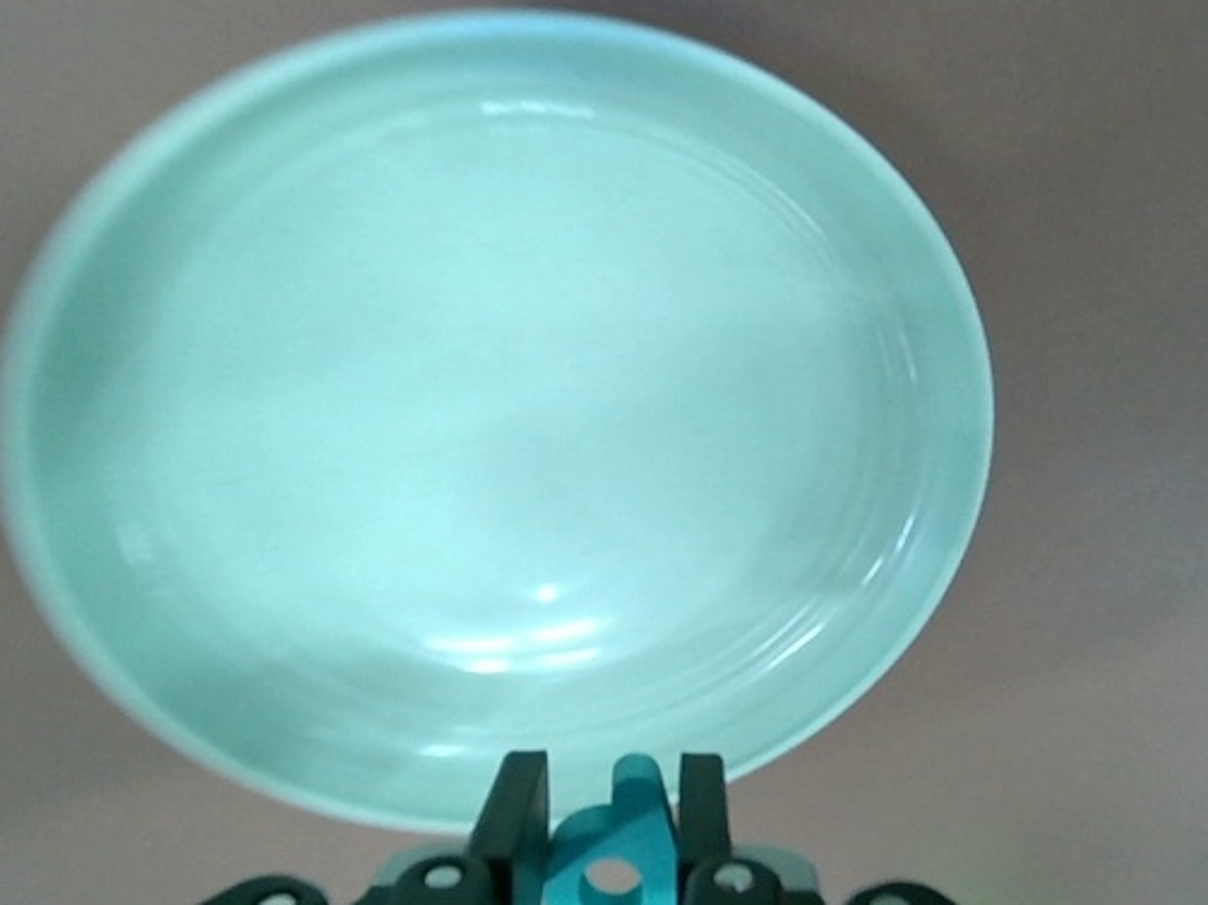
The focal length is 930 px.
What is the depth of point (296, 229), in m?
0.172
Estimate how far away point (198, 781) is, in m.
0.252
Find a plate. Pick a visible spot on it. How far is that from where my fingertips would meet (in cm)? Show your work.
Where the fingertips would meet: pixel (617, 810), depth ≈ 16.4 cm
Plate: pixel (498, 382), depth ≈ 19.9 cm
Ahead = object depth - fingertip depth = 19.9 - 16.4 = 3.5 cm
Right of the fingertips ≈ -2.8 cm
Down from the fingertips ≈ -7.9 cm
Total distance = √(ahead² + right² + down²) = √(3.5² + (-2.8)² + (-7.9)²) = 9.1 cm
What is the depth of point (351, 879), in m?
0.286
